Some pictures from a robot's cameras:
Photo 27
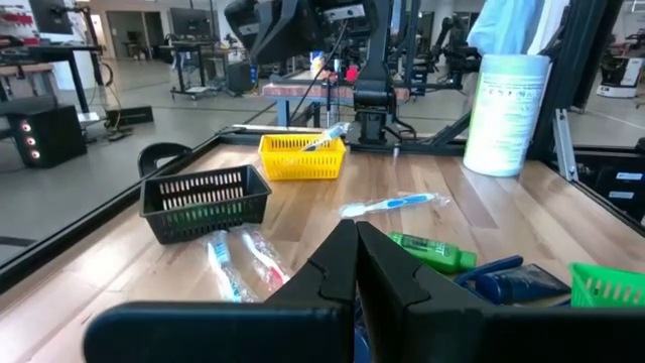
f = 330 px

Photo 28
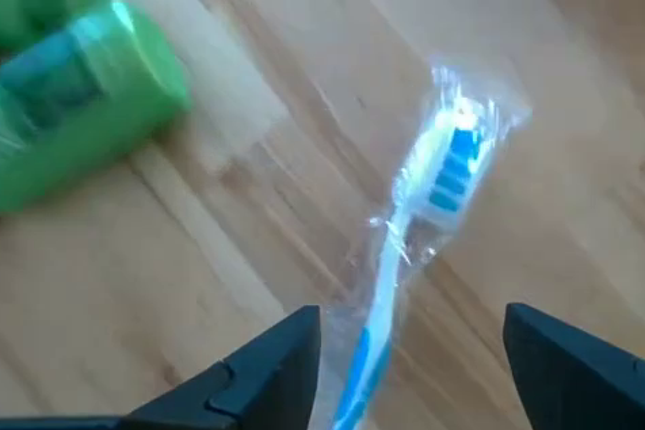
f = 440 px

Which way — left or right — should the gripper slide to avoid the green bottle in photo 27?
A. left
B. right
A.
